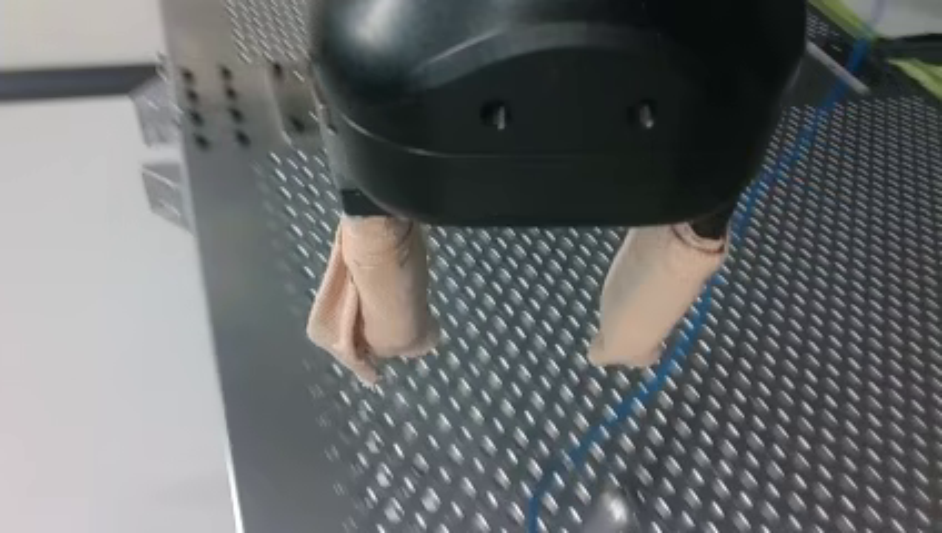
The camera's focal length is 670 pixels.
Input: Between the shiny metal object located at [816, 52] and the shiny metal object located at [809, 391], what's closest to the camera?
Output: the shiny metal object located at [809, 391]
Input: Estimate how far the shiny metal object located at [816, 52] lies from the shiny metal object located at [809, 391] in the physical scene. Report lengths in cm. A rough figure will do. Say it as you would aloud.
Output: fifty-two centimetres
